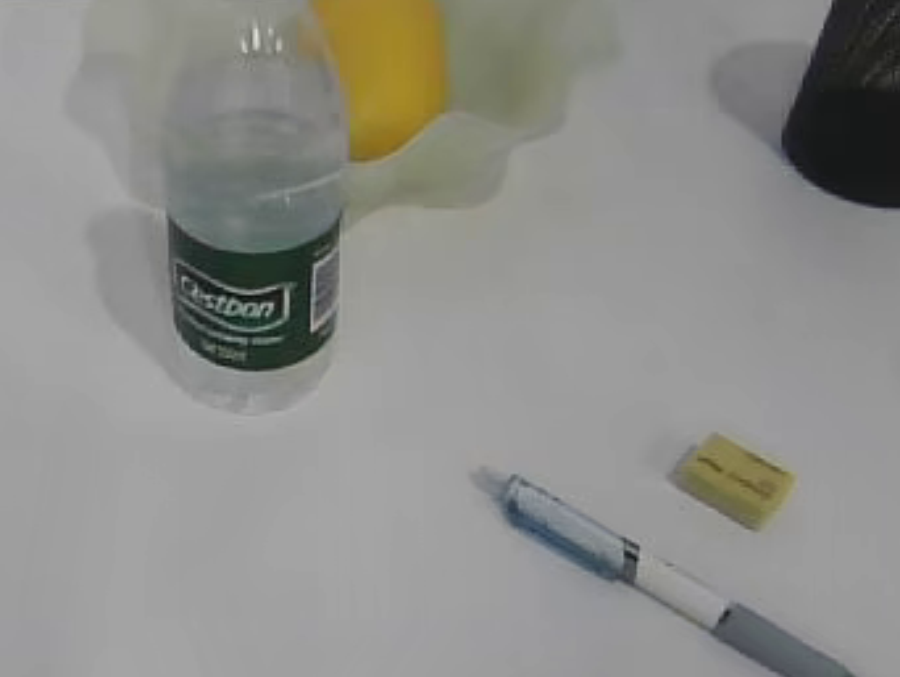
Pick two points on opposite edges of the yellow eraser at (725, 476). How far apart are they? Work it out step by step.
Real size ≈ 3.5 cm
Opposite edges: (686, 456), (779, 504)
Apparent size = √((779 - 686)² + (504 - 456)²) = 105 px
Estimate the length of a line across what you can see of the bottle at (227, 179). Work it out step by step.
Real size ≈ 5.5 cm
Opposite edges: (164, 179), (340, 179)
Apparent size = 340 - 164 = 176 px
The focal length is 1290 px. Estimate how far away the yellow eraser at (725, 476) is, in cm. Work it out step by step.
Distance from the camera = focal length · real size / apparent size = 1290 · 3.5 / 105 = 43.0 cm
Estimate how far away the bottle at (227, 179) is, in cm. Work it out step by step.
Distance from the camera = focal length · real size / apparent size = 1290 · 5.5 / 176 = 40.3 cm
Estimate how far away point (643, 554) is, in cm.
42.8
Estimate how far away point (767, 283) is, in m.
0.523
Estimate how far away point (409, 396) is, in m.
0.481
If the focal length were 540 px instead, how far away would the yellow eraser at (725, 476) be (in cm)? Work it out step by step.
Distance from the camera = focal length · real size / apparent size = 540 · 3.5 / 105 = 18.0 cm
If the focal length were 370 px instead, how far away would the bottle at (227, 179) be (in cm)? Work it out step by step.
Distance from the camera = focal length · real size / apparent size = 370 · 5.5 / 176 = 11.6 cm
